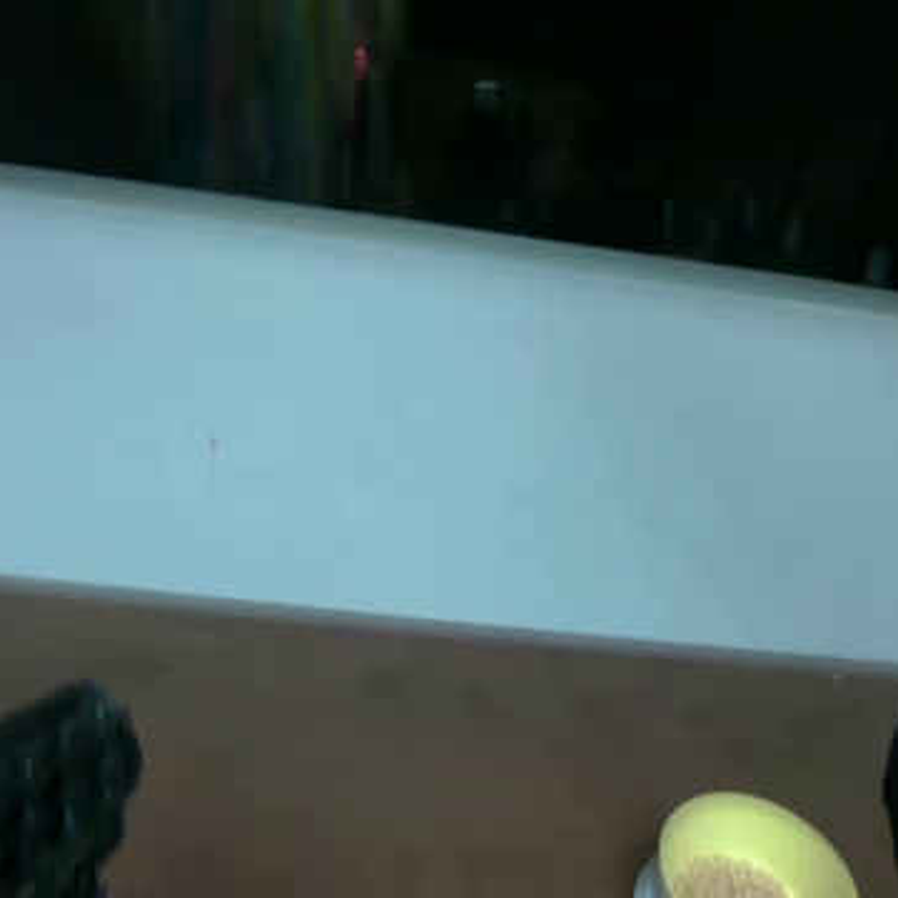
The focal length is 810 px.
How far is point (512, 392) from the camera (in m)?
0.707
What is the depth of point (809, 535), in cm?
78.2
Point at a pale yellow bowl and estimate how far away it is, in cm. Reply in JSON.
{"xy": [727, 824], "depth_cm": 53.3}
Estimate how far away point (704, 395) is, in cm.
71.7
